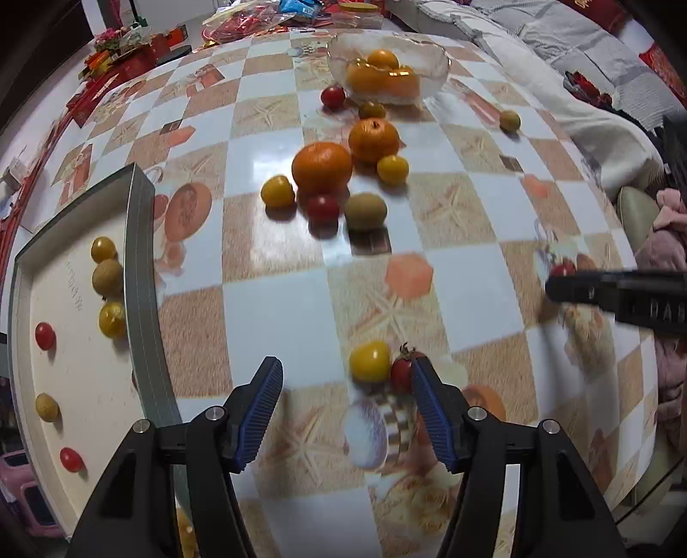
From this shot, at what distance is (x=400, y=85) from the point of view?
16.9 cm

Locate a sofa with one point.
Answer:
(592, 56)

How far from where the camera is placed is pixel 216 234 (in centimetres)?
15.8

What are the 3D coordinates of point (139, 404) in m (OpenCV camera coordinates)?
(-0.132, 0.071, 0.119)

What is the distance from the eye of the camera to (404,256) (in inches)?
6.34

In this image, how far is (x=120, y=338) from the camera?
12.9 centimetres

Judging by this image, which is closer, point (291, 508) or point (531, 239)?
point (291, 508)

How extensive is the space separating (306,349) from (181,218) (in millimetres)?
131

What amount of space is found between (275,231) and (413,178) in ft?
0.352

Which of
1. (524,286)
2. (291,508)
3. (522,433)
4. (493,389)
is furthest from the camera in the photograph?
(524,286)

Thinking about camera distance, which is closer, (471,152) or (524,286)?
(524,286)

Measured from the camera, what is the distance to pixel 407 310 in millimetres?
151

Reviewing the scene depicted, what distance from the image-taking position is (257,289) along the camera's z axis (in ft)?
0.491

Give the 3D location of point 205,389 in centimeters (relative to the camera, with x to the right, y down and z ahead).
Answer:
(-8.1, 5.6, 13.1)

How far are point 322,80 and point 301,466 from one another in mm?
340

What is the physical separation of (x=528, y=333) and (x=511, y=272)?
0.045 metres

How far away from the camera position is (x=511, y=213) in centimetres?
17.9

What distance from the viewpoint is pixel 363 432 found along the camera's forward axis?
13.0 centimetres
